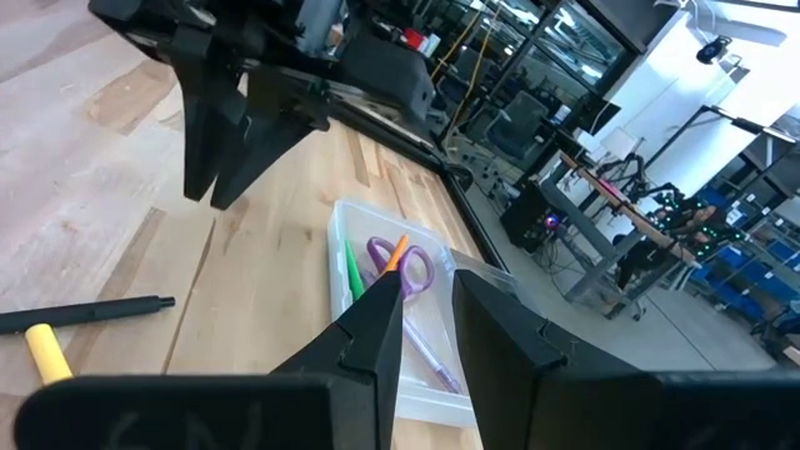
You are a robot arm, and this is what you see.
Input: Measuring how far the yellow marker at (40, 336) is from the orange pencil at (404, 238), with the tape's end hooked on the yellow marker at (40, 336), which way does the tape run across the photo: right or left?
Output: right
Input: Moving the center of a region of interest from the yellow marker at (40, 336) over to the orange pencil at (404, 238), is the horizontal move to the right or left?
Output: right
